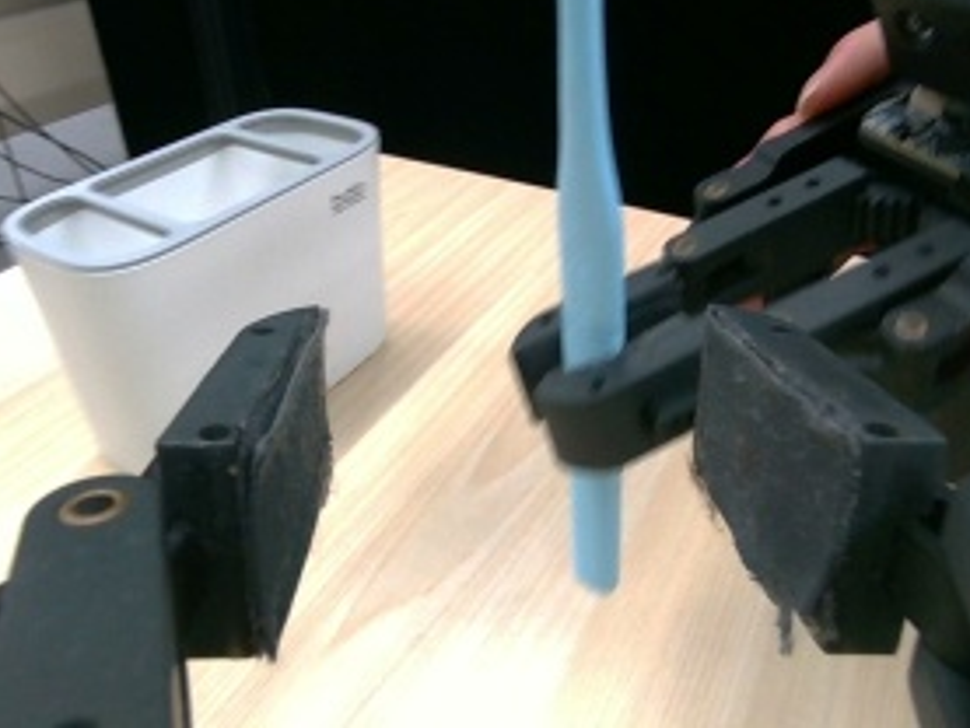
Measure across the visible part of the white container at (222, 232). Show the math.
True size ≈ 14.1 cm
Opposite edges: (58, 349), (381, 204)
Apparent size = √((381 − 58)² + (349 − 204)²) = 354 px
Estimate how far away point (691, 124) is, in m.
0.901
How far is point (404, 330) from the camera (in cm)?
39.9
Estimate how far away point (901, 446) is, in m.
0.066
